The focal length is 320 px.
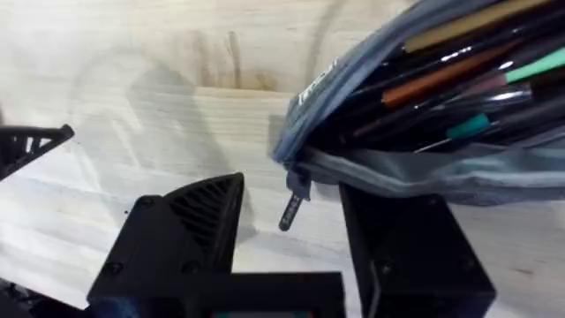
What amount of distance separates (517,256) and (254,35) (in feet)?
0.85

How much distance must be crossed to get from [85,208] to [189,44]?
0.27 meters

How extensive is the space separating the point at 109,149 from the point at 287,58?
9.17 inches

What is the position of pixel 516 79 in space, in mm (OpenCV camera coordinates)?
(122, -40, 171)

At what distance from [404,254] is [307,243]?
192 millimetres

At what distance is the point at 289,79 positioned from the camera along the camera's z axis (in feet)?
0.83

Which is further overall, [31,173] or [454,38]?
[31,173]

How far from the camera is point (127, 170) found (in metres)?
0.36

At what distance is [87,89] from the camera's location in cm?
33.7

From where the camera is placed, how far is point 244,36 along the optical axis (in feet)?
0.84

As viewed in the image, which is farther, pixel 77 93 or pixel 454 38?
pixel 77 93

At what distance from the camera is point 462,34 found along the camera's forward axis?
0.561ft

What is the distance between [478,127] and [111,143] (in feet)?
1.13

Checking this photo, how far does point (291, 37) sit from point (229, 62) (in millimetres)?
58

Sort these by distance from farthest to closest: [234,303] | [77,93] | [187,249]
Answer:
1. [77,93]
2. [187,249]
3. [234,303]

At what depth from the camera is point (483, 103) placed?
0.590 feet

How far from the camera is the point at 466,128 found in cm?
18.9

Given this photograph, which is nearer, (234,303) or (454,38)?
(234,303)

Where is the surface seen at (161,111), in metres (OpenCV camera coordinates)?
(-0.121, -0.041, 0.312)

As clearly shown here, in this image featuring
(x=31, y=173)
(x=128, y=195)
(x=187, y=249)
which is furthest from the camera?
(x=31, y=173)

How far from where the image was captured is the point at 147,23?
0.28 meters

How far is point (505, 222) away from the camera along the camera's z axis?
0.23 meters

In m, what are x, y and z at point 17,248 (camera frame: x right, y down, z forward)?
(-0.425, 0.149, 0.510)
